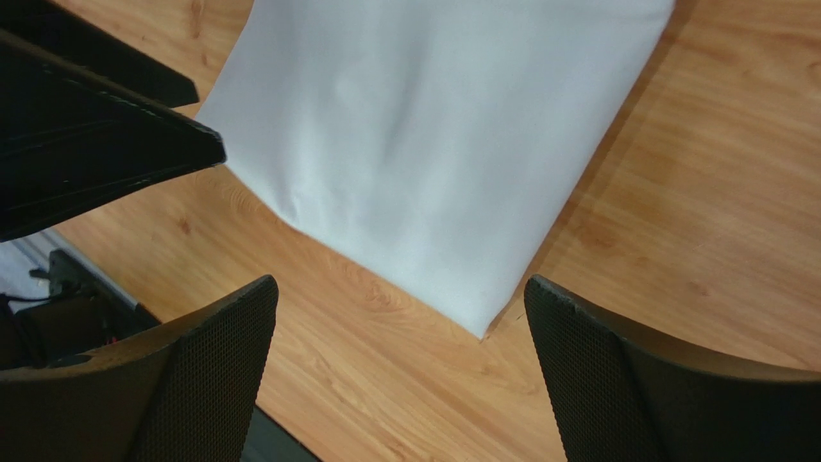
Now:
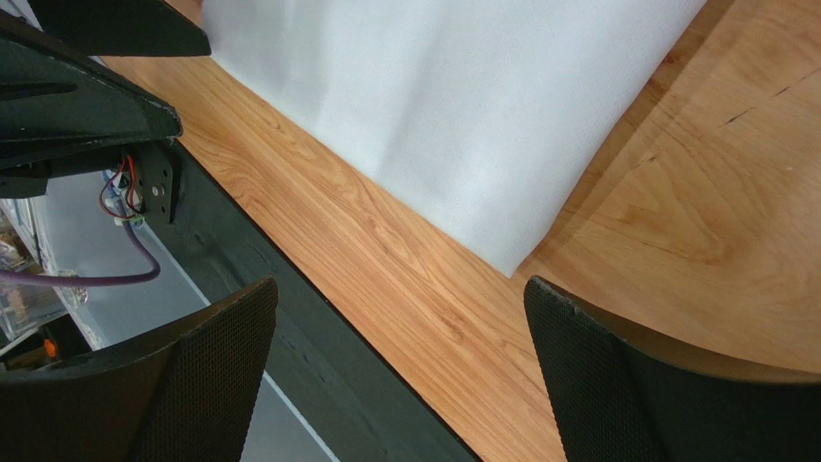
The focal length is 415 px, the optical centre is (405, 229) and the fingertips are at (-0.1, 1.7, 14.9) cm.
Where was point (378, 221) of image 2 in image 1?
[333, 379]
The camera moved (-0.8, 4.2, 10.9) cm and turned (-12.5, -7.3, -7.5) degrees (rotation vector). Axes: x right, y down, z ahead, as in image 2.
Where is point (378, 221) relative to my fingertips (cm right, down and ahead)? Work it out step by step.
Match in image 1: (333, 379)
Lens distortion: small
Without the rotation = (333, 379) rotated by (12.5, 7.3, 7.5) degrees = (377, 275)
Shift in y = 275 - 221 = 54 px
Pixels from centre = 275 - 229 = 46 px
Depth = (focal length × move down - pixels from centre × move ahead) / shift = (415 × 4.2 - 46 × 10.9) / 54 = (1743 - 501.4) / 54 = 1241.6 / 54 = 23.0 cm
Right of the camera = (x - centre x) × depth / focal length = (378 - 405) × 23.0 / 415 = -1.5 cm
Down from the camera = (y - centre y) × depth / focal length = (221 - 229) × 23.0 / 415 = -0.4 cm
Offset = (right, down, depth) - fingertips = (-1.5, -0.4, 23.0) - (-0.1, 1.7, 14.9) = (-1.4, -2.1, 8.1) cm
Is that point where the fingertips would close? no
